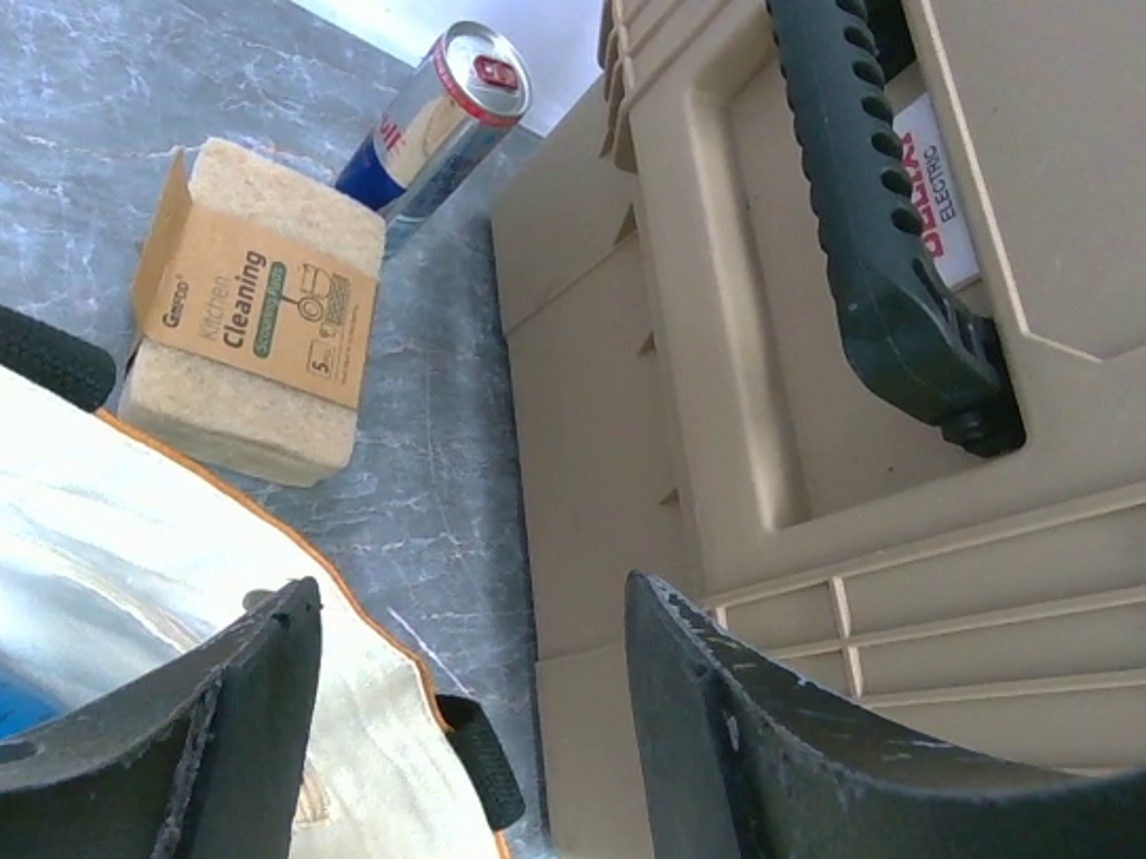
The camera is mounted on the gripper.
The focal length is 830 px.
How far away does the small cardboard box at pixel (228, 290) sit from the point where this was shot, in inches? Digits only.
15
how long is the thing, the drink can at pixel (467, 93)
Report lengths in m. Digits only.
0.11
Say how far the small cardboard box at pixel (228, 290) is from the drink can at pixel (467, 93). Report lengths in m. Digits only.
0.14
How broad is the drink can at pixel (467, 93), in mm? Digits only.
50
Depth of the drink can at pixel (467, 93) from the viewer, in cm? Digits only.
38
